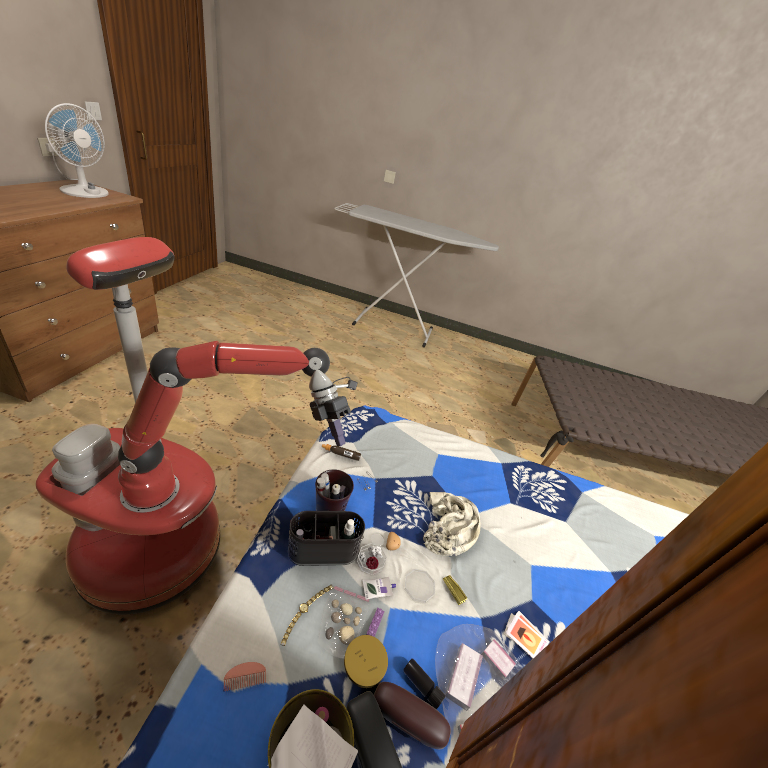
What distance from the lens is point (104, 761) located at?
1.028 metres

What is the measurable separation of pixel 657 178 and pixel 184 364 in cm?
316.9

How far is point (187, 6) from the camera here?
8.318 feet

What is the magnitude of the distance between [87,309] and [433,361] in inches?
87.71

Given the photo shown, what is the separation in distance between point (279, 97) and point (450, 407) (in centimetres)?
270.0

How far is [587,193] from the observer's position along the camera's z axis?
2747 millimetres

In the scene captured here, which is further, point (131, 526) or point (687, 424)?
point (687, 424)

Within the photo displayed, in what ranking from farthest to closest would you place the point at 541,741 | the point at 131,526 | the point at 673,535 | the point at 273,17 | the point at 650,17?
the point at 273,17, the point at 650,17, the point at 131,526, the point at 541,741, the point at 673,535

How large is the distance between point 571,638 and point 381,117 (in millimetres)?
3320

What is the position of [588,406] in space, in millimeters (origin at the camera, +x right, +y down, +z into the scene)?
(1133, 125, 2128)

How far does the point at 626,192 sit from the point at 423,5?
1.819m

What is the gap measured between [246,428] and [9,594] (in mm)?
1055

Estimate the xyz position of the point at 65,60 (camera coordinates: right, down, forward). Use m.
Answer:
(-1.655, -1.681, 1.997)

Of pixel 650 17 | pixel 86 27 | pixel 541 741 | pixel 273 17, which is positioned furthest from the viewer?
pixel 273 17

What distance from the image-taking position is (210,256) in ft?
11.665

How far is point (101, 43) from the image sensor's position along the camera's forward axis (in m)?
2.134

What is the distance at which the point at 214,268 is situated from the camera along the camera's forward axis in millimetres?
3645

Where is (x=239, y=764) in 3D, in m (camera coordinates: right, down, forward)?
(-0.251, 0.661, 0.668)

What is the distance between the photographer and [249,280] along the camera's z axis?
11.757ft

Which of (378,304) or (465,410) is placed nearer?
(465,410)

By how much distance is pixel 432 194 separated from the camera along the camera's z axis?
9.915 ft

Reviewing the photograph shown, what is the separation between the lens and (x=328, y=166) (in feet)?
10.242
